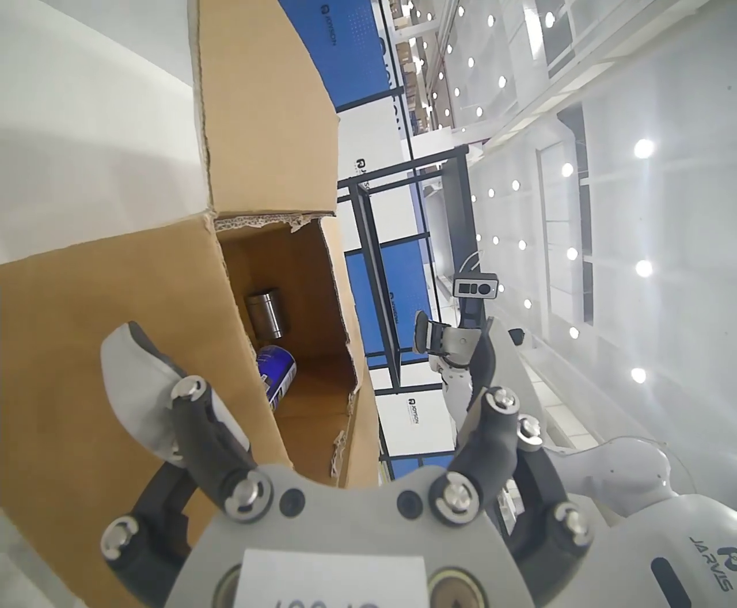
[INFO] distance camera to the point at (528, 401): 8.8 centimetres
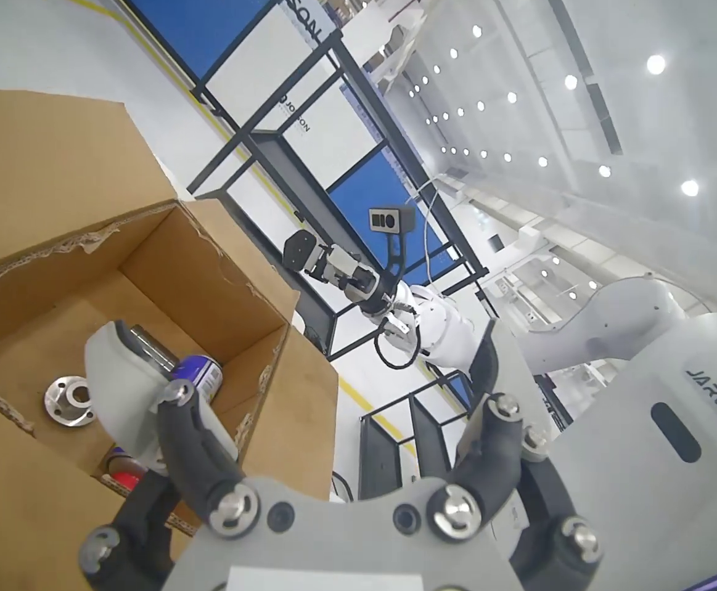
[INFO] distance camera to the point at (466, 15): 426.2 centimetres
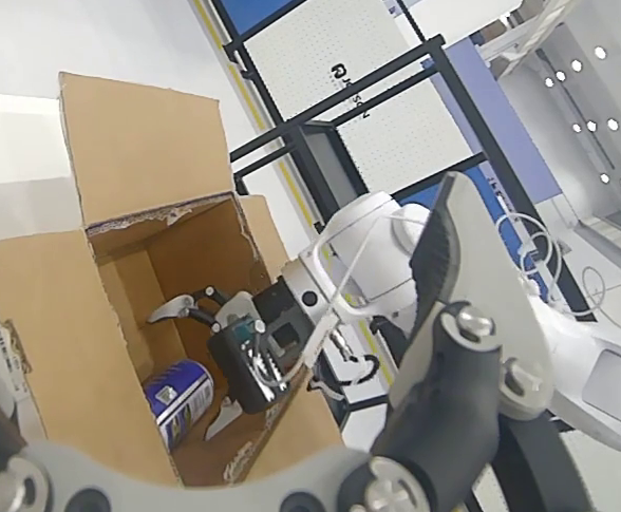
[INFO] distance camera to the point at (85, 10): 192.2 centimetres
